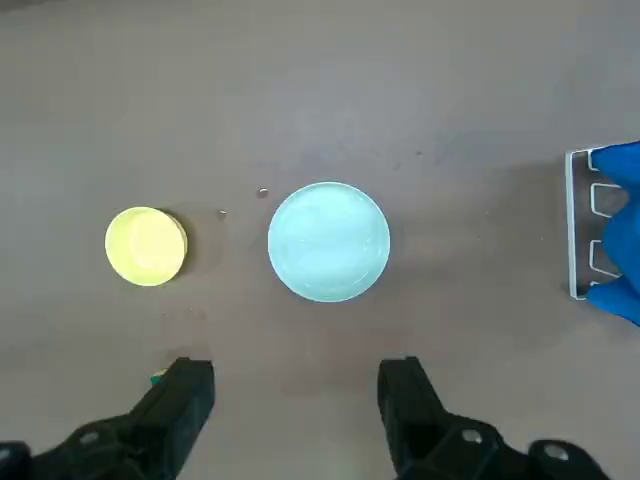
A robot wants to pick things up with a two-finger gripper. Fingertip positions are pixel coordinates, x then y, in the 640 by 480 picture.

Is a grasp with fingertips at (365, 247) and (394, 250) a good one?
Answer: Yes

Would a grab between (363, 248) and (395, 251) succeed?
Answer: Yes

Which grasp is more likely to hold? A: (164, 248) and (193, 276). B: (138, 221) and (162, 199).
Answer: A

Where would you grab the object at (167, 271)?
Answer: [[161, 259], [172, 284]]

